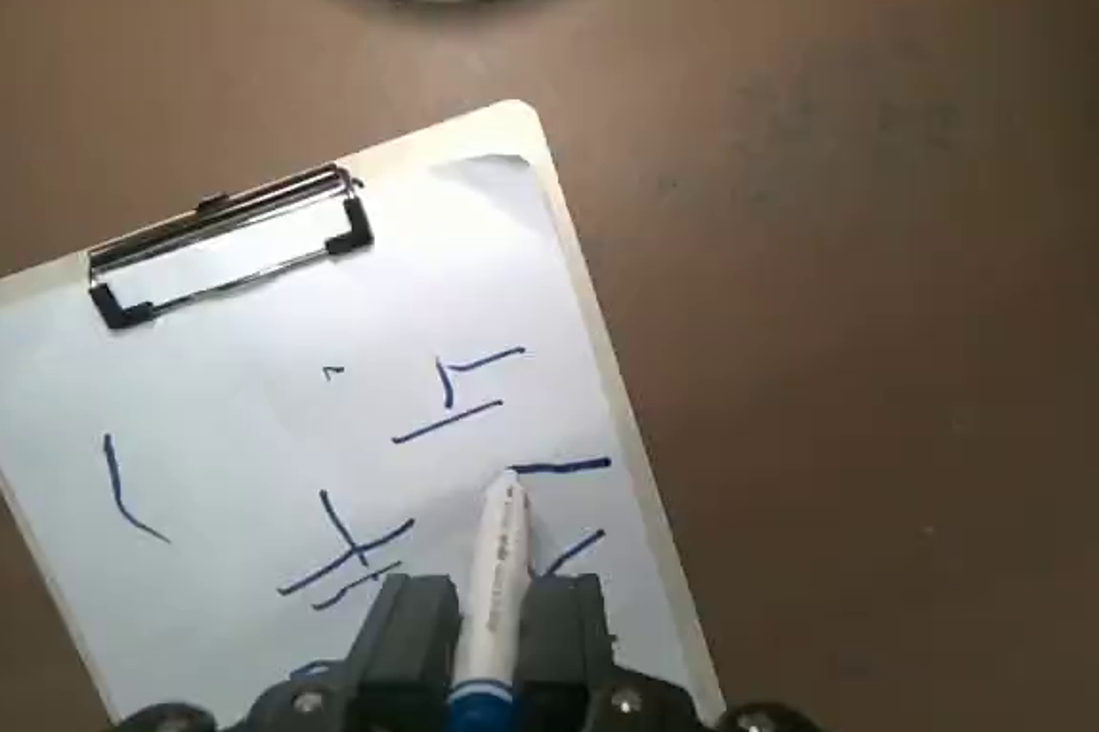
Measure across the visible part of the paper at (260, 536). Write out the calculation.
Actual size ≈ 21.4 cm
Edge pixels: (60, 604), (614, 417)
Apparent size = √((614 - 60)² + (604 - 417)²) = 585 px
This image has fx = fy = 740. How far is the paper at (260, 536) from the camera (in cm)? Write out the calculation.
Depth = focal length × actual size / apparent size = 740 × 21.4 / 585 = 27.1 cm
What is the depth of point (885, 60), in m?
0.239
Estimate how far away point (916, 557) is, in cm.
26.9
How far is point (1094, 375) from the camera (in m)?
0.257
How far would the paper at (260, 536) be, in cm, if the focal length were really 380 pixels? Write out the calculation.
Depth = focal length × actual size / apparent size = 380 × 21.4 / 585 = 13.9 cm
